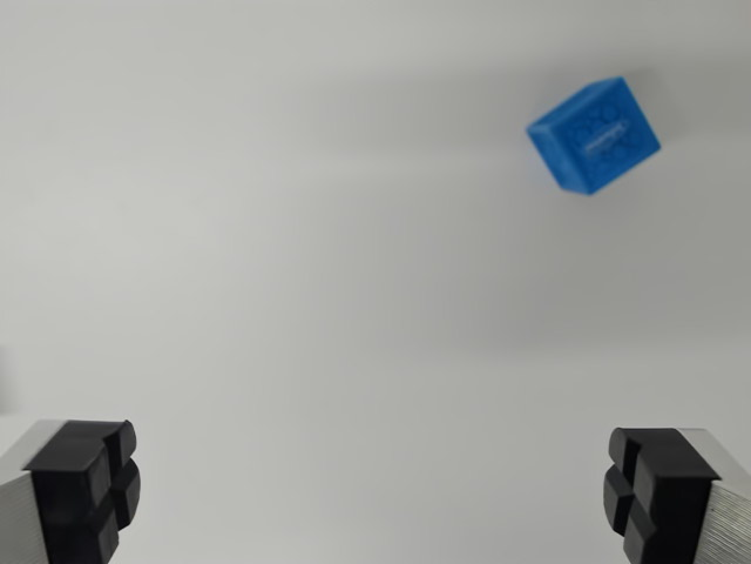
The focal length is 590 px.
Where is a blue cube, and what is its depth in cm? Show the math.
Position in the image: (595, 134)
Endpoints: (546, 167), (640, 107)
Size in pixels = sqrt((640 - 546)**2 + (167 - 107)**2) = 112 px
Actual size ~ 7.1 cm
Distance = focal length * actual size / size in pixels = 590 * 7.1 / 112 = 37.4 cm
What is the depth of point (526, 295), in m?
0.456
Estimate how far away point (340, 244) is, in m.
0.441
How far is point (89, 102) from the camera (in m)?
0.411
